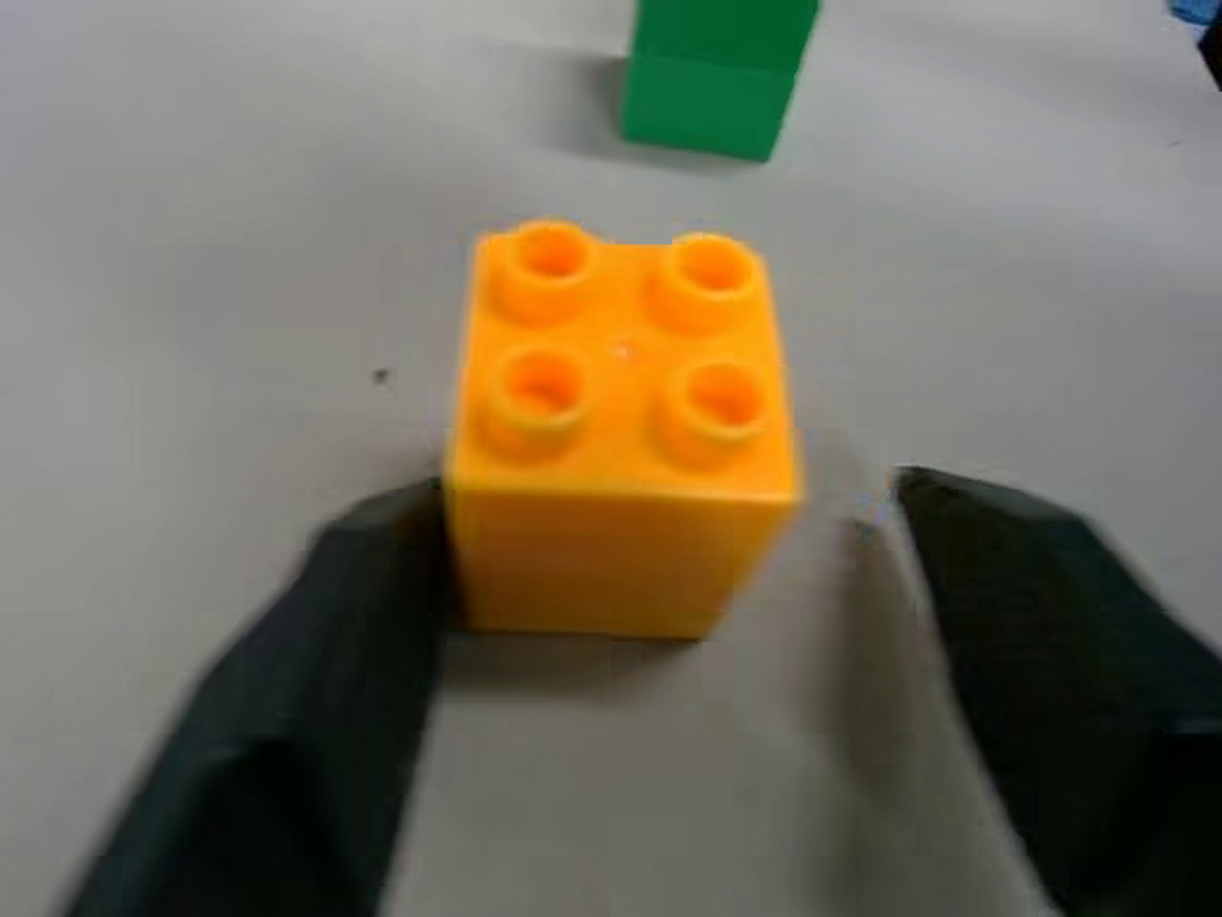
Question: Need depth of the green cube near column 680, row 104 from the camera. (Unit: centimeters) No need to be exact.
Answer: 14 centimeters

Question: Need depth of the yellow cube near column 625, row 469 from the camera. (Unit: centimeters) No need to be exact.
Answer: 7 centimeters

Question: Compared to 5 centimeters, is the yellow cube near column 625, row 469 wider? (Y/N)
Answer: N

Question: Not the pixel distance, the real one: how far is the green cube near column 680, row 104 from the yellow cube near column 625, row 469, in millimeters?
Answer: 102 millimeters

